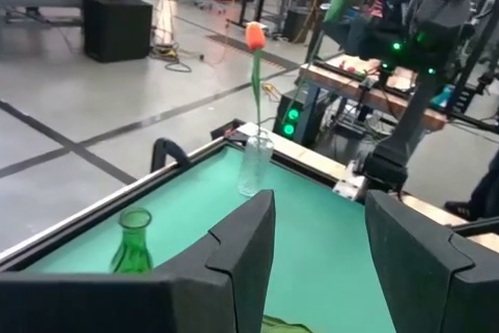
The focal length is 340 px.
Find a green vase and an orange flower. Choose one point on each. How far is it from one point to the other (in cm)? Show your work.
Green vase: pixel (131, 261), depth ≈ 41.0 cm
Orange flower: pixel (255, 38), depth ≈ 56.3 cm
Offset in the image plane ≈ 35.1 cm
Depth offset = 56.3 - 41.0 = 15.3 cm
Straight-line distance = sqrt(offset in the image plane^2 + depth offset^2) = sqrt(35.1^2 + 15.3^2) = 38.3 cm
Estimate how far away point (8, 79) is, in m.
2.538
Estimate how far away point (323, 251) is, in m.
0.597
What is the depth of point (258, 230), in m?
0.077
